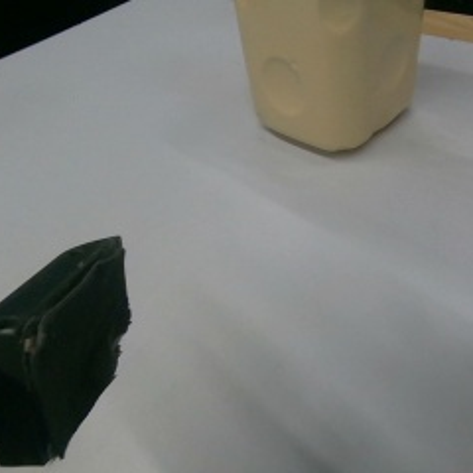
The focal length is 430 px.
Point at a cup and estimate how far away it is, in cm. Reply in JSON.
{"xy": [330, 67], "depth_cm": 20.8}
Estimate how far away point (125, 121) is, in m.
0.323
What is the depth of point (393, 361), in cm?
16.2
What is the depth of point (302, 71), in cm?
21.8
